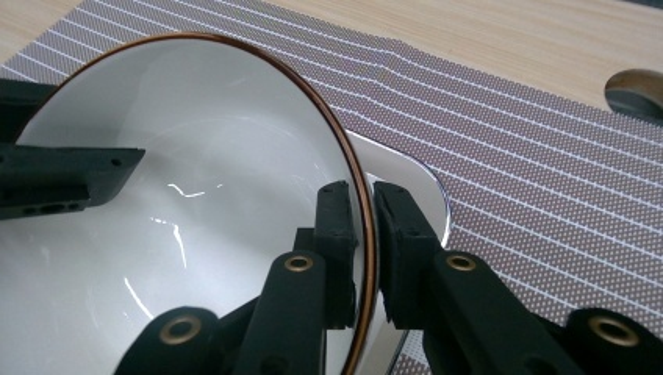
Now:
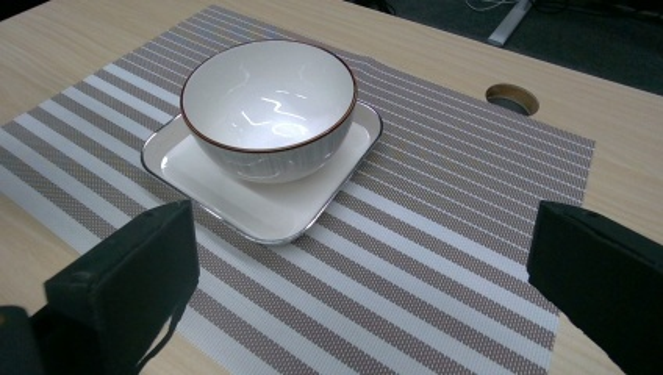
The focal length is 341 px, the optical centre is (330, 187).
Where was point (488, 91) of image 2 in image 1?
[605, 86]
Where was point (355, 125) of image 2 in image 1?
hidden
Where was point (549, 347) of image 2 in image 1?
out of view
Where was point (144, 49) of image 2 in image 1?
[25, 56]
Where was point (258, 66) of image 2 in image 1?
[190, 114]
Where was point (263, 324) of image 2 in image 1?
out of view
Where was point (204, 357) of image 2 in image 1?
out of view
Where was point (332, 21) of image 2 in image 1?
out of view
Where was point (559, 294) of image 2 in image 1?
on the gripper
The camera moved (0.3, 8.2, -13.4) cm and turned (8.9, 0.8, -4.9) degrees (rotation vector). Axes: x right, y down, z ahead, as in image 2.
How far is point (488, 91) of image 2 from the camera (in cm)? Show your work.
In image 1: (605, 86)
Lens distortion: small
Without the rotation = (605, 86) rotated by (-8.9, -0.8, 4.9) degrees = (595, 165)
Disparity in x = 595 - 488 = 107 px
Pixels from centre = 595 - 330 = 265 px
Depth = (focal length * move right - pixels from centre * move ahead) / disparity = (341 * 0.3 - 265 * (-13.4)) / 107 = (102.3 - (-3551)) / 107 = 3653.3 / 107 = 34.1 cm
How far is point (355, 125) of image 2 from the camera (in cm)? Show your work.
In image 1: hidden, so can't triangulate
Depth ≈ 29.8 cm
